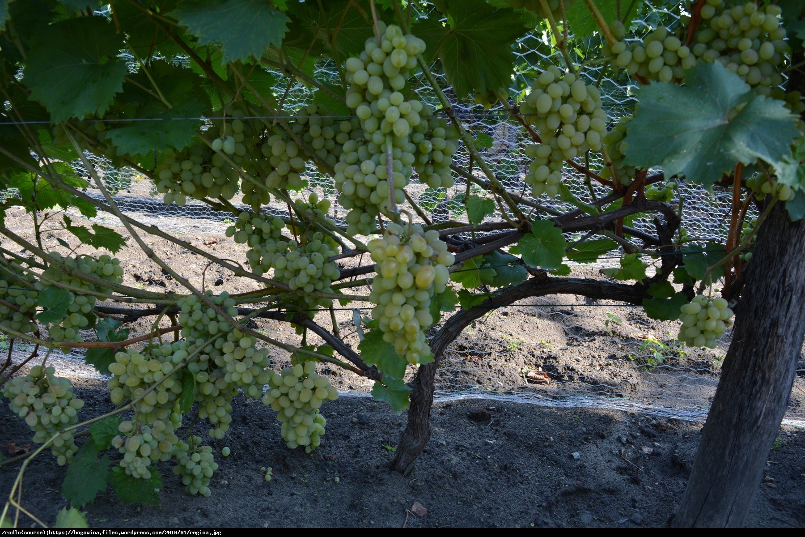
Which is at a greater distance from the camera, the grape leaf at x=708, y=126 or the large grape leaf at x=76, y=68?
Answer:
large grape leaf
